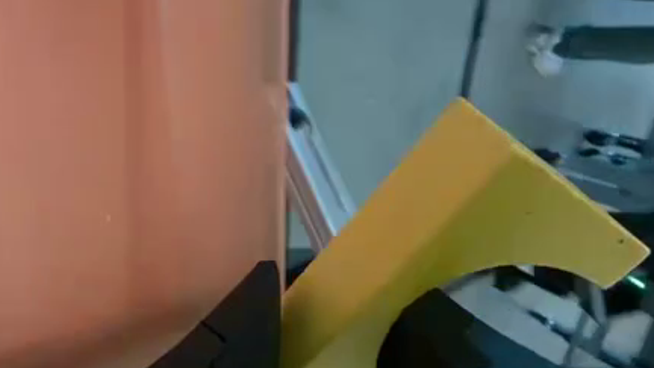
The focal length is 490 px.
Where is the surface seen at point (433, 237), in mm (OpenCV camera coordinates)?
(17, 8, 80)

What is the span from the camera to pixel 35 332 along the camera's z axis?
0.650 ft

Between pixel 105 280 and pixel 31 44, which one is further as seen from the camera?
pixel 105 280

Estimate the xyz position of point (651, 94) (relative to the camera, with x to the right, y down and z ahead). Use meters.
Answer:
(1.271, -0.351, 2.088)

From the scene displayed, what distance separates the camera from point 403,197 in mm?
85

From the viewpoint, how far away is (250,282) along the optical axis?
0.091 m

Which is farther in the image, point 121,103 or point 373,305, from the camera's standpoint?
point 121,103

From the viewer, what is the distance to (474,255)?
0.282 ft

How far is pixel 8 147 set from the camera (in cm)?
17.1

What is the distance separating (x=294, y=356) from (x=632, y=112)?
2.307 metres

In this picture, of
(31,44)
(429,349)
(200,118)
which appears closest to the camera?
(429,349)

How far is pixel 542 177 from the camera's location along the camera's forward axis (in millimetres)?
83

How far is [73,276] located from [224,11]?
0.135 meters

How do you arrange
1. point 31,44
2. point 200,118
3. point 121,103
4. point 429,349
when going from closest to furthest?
point 429,349 → point 31,44 → point 121,103 → point 200,118

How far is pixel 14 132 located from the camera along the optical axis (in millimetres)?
170

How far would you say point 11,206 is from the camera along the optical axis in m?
0.177

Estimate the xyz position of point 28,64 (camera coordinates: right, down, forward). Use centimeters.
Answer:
(-10.8, -4.4, 16.7)

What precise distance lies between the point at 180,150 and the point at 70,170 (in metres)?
0.050

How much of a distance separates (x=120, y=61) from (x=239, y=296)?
144mm

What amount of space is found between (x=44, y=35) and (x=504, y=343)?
0.582 feet

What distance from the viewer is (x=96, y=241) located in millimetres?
206

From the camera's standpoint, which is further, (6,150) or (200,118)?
(200,118)
